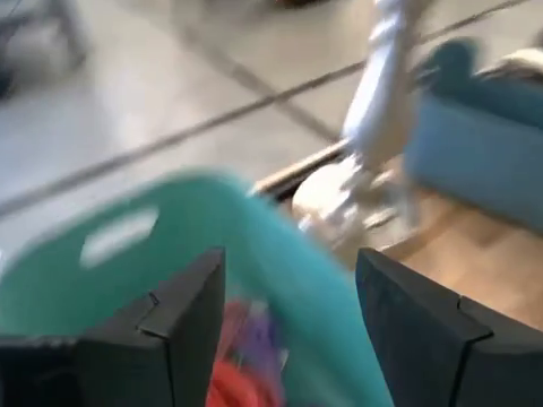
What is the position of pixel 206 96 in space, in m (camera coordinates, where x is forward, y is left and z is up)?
(2.286, 0.408, 0.668)

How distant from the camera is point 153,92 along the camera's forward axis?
7.584 ft

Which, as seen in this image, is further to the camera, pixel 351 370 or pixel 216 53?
pixel 216 53

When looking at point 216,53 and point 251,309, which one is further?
point 216,53

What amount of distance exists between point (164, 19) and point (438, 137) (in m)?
3.46

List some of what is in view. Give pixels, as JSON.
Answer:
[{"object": "red USB cable", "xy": [235, 384]}]

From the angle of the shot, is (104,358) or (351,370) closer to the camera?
(104,358)

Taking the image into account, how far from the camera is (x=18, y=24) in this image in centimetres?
228.2

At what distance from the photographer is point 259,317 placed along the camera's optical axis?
0.31 m

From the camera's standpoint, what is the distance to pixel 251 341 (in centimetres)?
29.2

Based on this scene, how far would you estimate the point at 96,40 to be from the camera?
286.8 cm

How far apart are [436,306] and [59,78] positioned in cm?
287.7

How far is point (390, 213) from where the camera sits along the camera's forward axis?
1.223 feet

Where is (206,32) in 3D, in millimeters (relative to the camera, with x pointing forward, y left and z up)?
(3056, 547, 1436)

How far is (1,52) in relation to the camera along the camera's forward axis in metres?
2.24

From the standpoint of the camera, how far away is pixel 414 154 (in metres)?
0.44

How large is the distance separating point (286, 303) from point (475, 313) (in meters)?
0.25

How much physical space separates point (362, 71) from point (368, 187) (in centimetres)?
246.6
